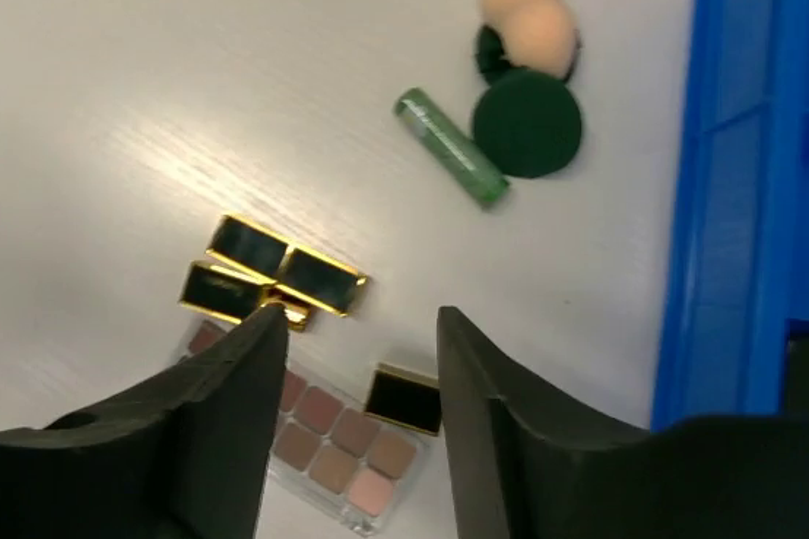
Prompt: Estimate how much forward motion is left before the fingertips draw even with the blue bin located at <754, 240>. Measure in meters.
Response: Roughly 0.055 m ahead of the tips.

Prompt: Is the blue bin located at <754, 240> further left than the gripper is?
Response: no

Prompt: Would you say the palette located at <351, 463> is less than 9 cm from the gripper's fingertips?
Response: no

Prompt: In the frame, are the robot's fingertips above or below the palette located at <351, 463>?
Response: The robot's fingertips appear above the palette located at <351, 463> in the frame.

